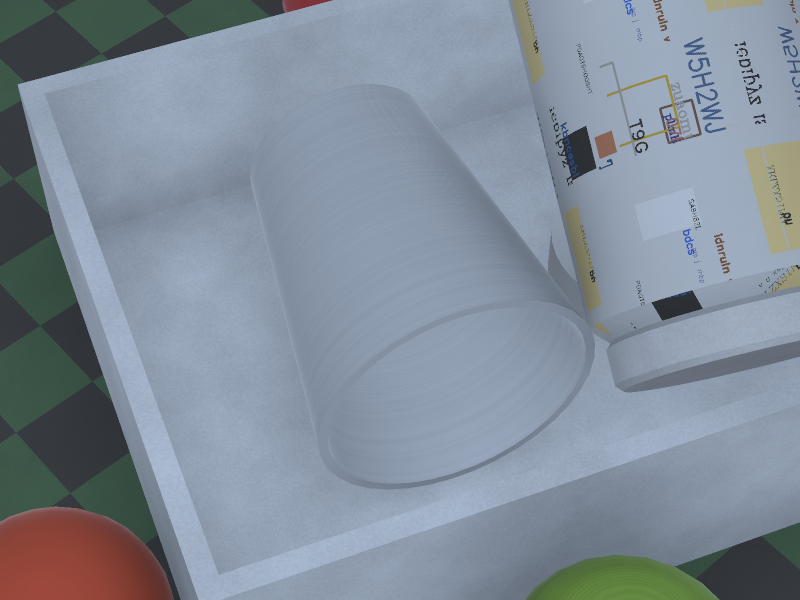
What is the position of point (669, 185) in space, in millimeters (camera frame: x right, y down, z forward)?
(75, -32, 501)

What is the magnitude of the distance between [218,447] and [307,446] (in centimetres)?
2.9

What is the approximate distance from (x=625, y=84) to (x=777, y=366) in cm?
14.0

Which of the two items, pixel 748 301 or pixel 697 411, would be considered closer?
pixel 748 301

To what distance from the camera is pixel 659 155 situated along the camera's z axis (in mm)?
502

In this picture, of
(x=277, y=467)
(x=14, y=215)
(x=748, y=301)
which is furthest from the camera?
(x=14, y=215)

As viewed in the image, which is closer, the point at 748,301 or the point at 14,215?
the point at 748,301

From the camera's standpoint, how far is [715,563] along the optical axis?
56.0cm

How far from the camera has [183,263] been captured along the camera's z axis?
2.060ft

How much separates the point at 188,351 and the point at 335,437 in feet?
0.253

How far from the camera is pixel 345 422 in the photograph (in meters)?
0.565

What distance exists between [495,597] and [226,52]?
20.0 centimetres

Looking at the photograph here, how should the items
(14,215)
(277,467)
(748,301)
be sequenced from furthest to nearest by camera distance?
(14,215) → (277,467) → (748,301)

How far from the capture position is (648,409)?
1.938 feet

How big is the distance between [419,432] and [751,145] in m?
0.148

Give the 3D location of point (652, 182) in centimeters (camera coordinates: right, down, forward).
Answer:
(7.0, -3.3, 50.3)

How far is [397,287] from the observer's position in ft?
1.687

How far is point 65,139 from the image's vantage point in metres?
0.597

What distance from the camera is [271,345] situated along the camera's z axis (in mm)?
607

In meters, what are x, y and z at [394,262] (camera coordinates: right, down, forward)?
(-0.002, -0.011, 0.520)

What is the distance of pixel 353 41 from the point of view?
61.2cm

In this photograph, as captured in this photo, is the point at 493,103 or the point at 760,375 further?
the point at 493,103

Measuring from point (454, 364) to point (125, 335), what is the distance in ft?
0.392
